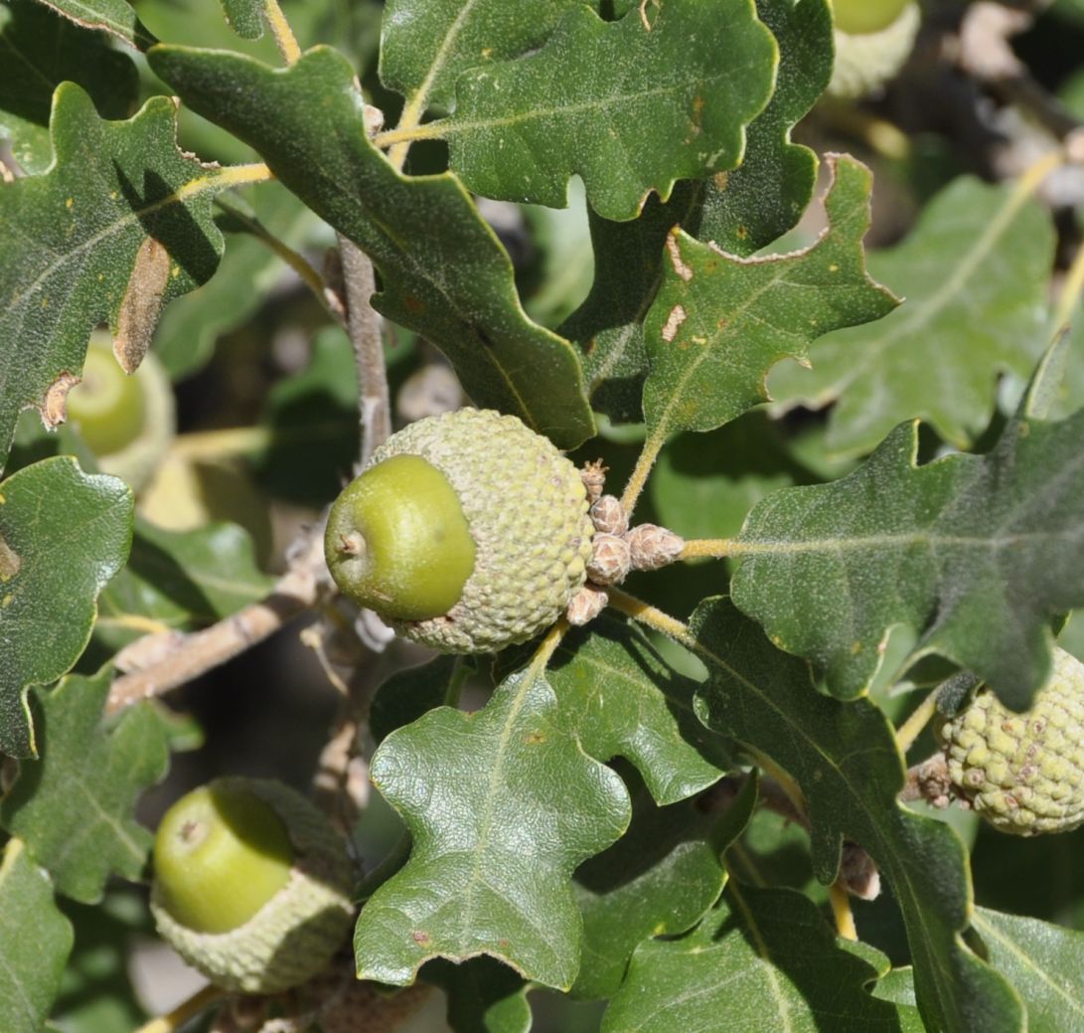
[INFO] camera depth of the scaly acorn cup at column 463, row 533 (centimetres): 14
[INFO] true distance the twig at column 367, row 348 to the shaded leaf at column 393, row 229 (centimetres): 3
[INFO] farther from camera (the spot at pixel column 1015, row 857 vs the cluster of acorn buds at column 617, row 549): spot at pixel column 1015, row 857
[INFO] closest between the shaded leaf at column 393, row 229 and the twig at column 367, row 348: shaded leaf
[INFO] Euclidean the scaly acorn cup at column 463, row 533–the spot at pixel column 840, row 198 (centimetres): 4
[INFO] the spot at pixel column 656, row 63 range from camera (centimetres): 15
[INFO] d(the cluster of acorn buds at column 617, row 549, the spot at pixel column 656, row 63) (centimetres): 3
